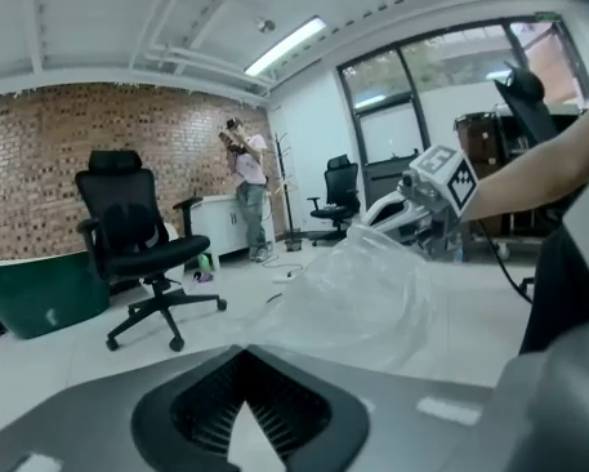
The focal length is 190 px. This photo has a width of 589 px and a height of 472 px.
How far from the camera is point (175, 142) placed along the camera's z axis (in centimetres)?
200.4

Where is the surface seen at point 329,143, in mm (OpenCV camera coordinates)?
(550, -1367, 2857)

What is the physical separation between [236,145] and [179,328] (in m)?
1.932

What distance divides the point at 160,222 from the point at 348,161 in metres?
2.394

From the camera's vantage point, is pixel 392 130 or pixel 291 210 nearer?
pixel 392 130

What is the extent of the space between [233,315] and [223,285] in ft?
1.774

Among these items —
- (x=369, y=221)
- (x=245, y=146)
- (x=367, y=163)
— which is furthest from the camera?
(x=367, y=163)

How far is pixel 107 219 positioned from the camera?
0.770 m

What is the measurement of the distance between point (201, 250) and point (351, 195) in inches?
81.98

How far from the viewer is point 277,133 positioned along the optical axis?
10.885 feet

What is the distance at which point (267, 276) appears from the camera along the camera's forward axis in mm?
1593

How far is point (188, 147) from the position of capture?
7.031ft

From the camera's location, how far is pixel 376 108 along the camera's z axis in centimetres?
263.2

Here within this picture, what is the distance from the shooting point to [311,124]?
295.2cm

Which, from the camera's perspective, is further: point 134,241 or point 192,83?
point 192,83

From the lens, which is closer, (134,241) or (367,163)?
(134,241)

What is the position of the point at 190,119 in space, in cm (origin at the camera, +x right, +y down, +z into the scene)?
(-129.2, -159.9, 215.5)

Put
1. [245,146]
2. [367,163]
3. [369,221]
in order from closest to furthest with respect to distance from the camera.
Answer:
[369,221]
[245,146]
[367,163]

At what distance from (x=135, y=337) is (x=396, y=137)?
11.538 feet

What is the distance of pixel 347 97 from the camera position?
9.072 feet

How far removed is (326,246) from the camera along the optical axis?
2.521 metres

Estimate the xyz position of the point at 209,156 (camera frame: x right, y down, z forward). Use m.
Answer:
(-1.101, -1.104, 2.386)

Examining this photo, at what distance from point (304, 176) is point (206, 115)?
1.745m
